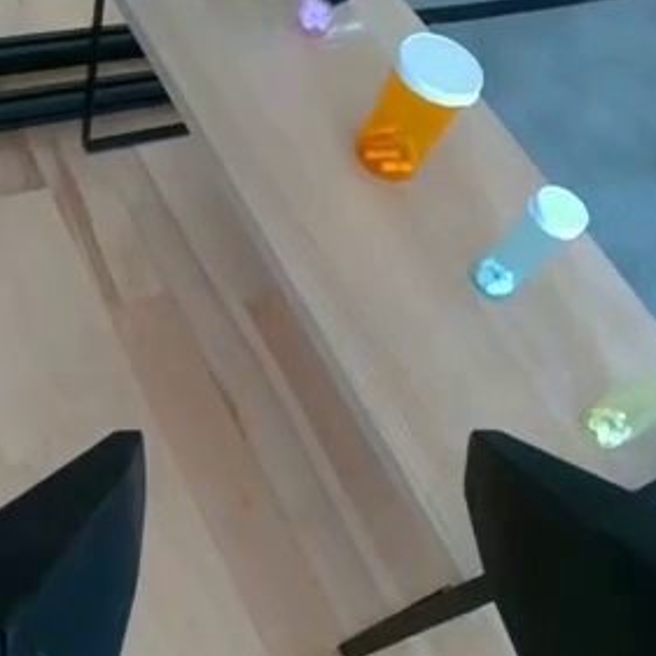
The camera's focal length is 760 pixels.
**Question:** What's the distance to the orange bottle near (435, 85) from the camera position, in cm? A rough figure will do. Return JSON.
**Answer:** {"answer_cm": 37}

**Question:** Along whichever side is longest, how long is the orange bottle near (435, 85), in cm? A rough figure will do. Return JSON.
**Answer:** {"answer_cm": 8}

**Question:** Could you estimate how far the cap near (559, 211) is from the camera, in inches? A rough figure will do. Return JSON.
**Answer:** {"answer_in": 14}

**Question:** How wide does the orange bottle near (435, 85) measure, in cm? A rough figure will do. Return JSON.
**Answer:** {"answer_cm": 4}

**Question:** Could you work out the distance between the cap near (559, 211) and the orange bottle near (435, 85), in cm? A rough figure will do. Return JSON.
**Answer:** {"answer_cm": 9}

